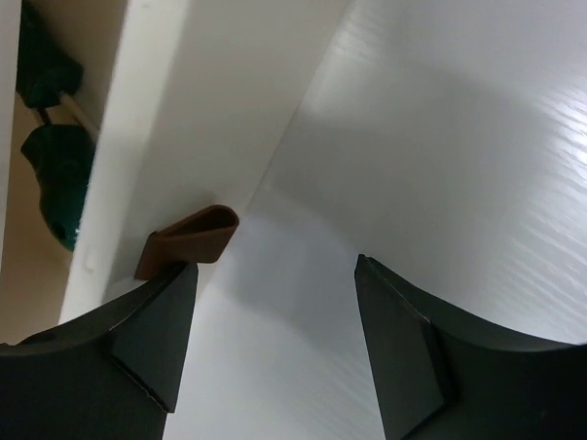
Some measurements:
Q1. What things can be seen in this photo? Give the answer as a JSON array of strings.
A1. ["white drawer or box", "brown pull tab", "dark green handle-like objects", "white surface", "black gripper fingers"]

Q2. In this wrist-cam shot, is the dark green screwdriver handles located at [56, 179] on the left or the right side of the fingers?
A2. left

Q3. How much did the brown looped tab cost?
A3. The photo can't show what the brown tab cost, so I can't tell.

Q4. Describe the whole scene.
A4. A white-edged compartment that looks like an open drawer runs along the left side, with a brown looped tab on its front and dark green handle-like objects inside. A smooth white surface with soft shadows and reflections fills much of the rest of the view. Two black gripper fingers reach in from the bottom, one of them close to the brown tab.

